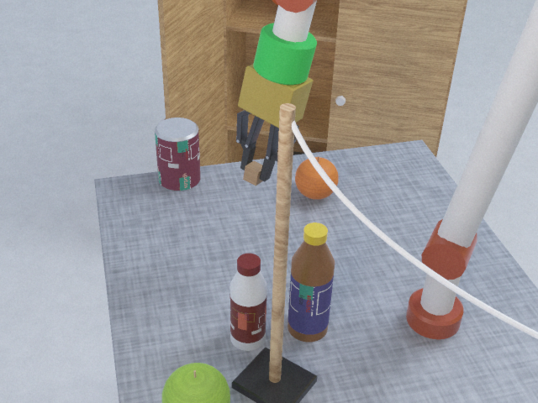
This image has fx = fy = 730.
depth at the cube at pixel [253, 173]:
3 ft
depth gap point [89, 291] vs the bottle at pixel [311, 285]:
4 ft
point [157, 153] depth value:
4 ft
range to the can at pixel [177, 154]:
4 ft
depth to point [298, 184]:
4 ft
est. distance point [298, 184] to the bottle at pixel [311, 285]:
1 ft
